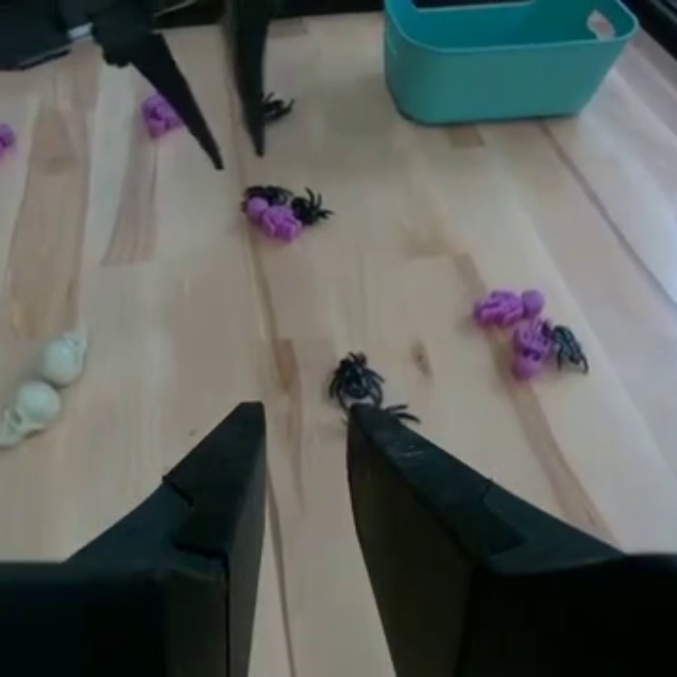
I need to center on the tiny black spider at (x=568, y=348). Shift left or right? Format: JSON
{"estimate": "right"}
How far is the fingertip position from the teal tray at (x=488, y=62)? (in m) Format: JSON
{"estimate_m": 0.354}
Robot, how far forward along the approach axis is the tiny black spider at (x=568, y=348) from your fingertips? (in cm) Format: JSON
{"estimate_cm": 17.8}
